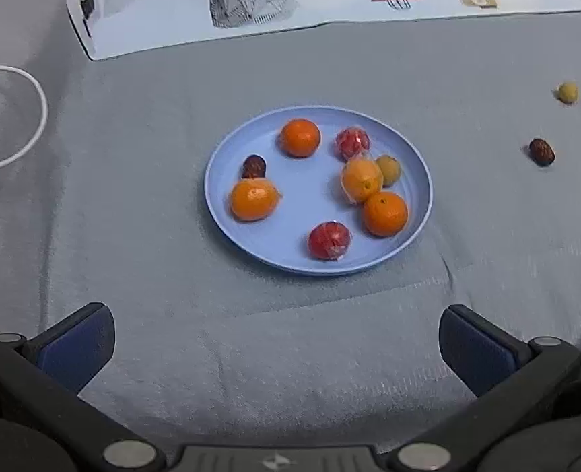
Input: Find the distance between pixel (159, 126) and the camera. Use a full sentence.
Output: Looking through the camera, pixel (159, 126) is about 51.5 cm away.
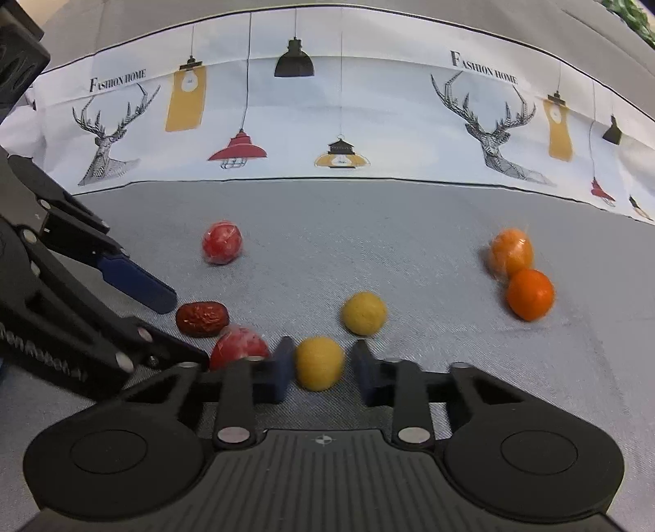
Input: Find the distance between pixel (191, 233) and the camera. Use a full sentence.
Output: Looking through the camera, pixel (191, 233) is about 25.0 cm away.
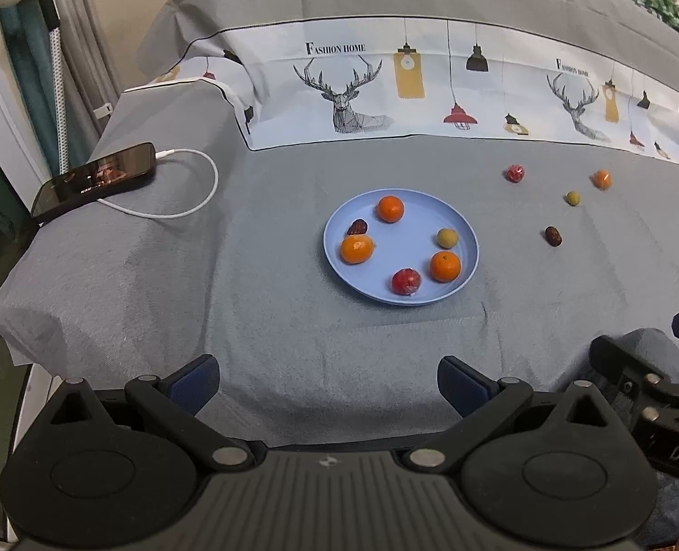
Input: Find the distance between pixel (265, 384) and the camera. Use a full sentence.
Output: Looking through the camera, pixel (265, 384) is about 33.9 cm away.
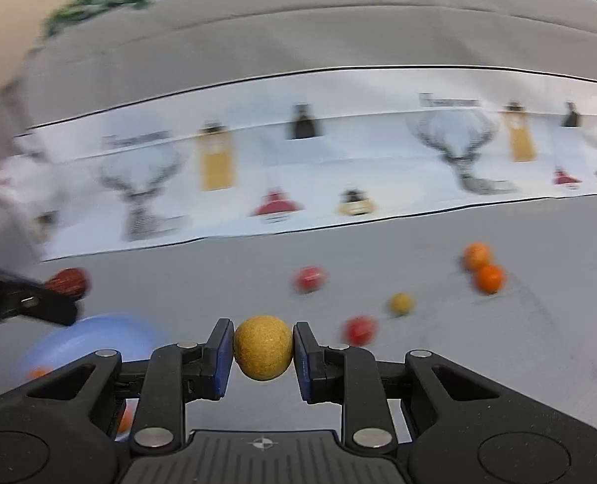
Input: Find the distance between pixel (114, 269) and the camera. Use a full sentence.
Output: Looking through the camera, pixel (114, 269) is about 54.3 cm away.
